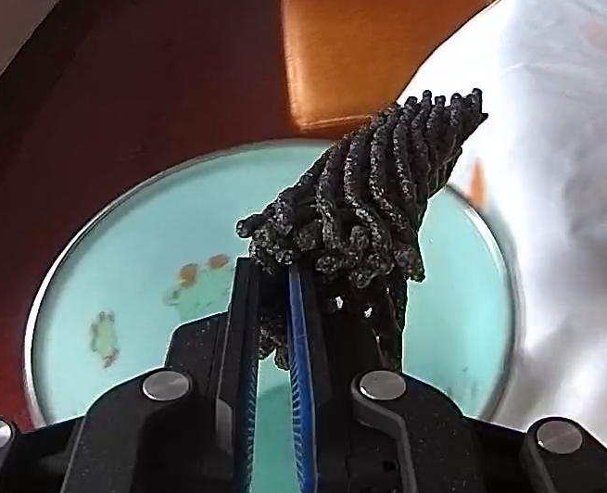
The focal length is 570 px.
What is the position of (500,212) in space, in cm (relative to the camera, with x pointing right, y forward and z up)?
(9.8, 27.4, 1.4)

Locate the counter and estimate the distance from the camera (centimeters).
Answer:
[595,268], 21.1 centimeters

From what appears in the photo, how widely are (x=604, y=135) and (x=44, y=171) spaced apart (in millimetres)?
1367

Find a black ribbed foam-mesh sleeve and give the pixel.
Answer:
[377, 198]

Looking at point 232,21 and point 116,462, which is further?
point 232,21

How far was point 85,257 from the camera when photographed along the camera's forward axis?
29.1 centimetres

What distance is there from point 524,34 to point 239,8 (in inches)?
66.23

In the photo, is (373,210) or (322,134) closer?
(373,210)

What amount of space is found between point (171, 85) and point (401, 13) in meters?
0.879

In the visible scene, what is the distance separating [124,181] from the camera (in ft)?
4.272

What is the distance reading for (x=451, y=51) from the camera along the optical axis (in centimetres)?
51.5

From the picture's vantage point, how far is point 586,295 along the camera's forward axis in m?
0.207

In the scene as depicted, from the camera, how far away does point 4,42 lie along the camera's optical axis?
1511mm

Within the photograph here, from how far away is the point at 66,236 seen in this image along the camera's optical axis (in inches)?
46.87

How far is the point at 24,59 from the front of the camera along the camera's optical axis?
1605mm

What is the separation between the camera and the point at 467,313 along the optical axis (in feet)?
0.945

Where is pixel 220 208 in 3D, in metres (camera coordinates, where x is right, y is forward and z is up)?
(-0.050, 0.341, 0.023)

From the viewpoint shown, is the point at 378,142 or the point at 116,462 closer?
the point at 116,462

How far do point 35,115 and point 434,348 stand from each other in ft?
5.077
